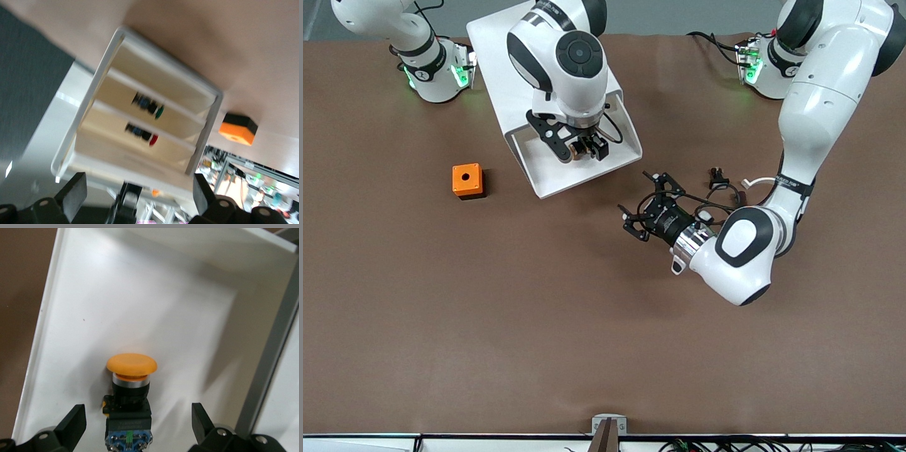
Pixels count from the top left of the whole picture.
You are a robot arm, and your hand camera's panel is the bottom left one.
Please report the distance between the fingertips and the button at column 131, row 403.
4.6 cm

